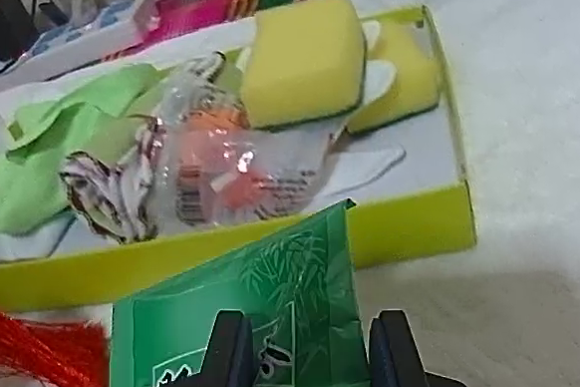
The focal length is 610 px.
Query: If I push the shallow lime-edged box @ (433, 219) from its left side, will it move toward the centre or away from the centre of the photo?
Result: Away from the centre.
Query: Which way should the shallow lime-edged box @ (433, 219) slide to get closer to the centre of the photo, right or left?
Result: Left.
